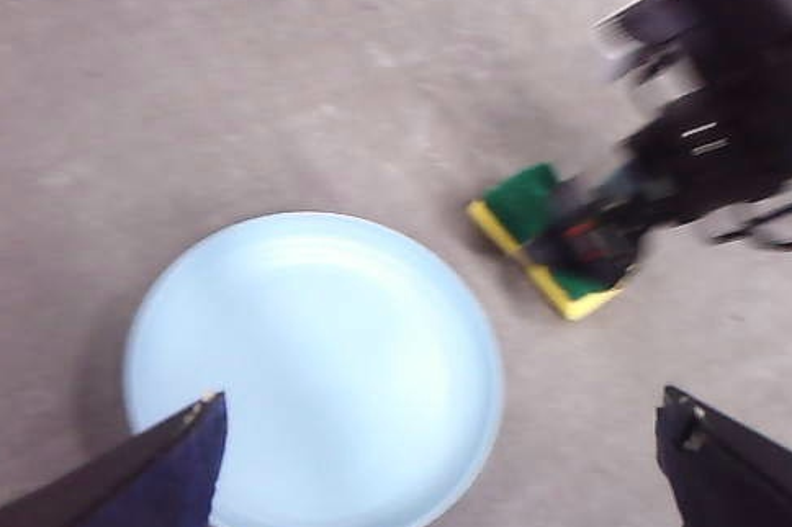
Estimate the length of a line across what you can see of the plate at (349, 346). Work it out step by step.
True size ≈ 20.2 cm
Edges: (201, 241), (434, 517)
Size in pixels = √((434 - 201)² + (517 - 241)²) = 361 px
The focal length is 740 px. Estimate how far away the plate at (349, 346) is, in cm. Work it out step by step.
Depth = focal length × true size / size in pixels = 740 × 20.2 / 361 = 41.4 cm
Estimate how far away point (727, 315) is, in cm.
54.0
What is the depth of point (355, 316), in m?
0.453
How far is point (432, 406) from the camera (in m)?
0.434
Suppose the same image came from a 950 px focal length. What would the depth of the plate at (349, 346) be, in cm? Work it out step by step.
Depth = focal length × true size / size in pixels = 950 × 20.2 / 361 = 53.2 cm
